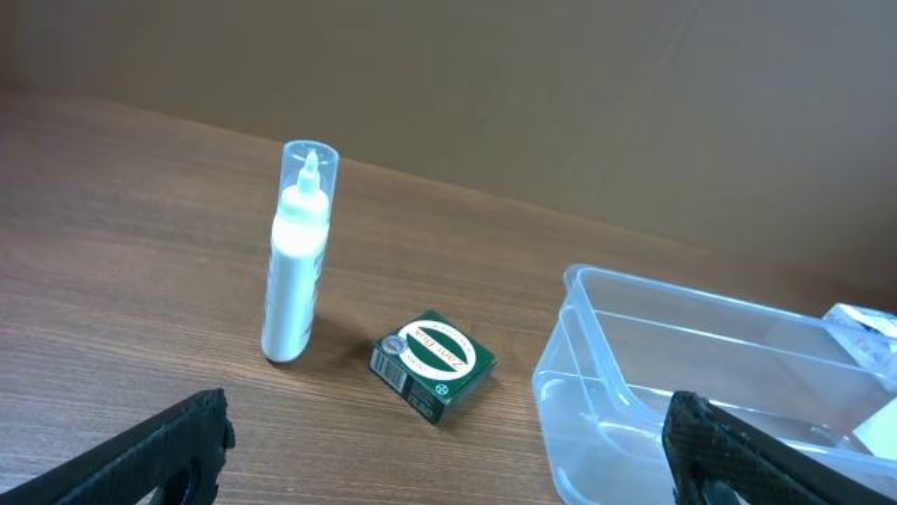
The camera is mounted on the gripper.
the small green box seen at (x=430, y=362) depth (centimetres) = 30
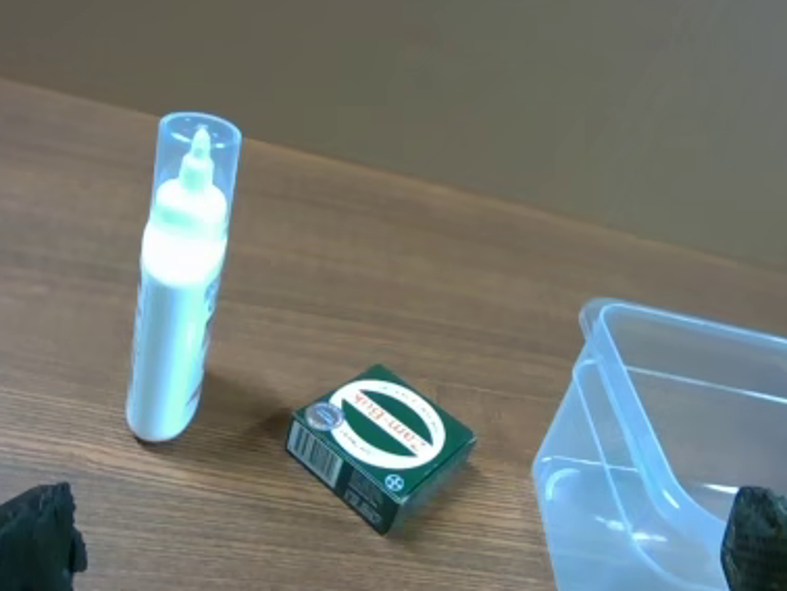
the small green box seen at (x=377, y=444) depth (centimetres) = 30
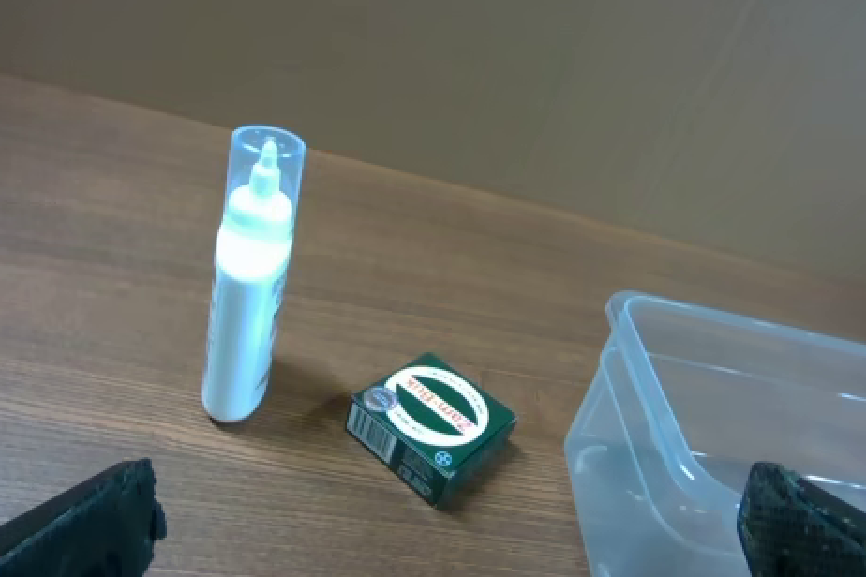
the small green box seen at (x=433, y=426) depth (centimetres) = 30
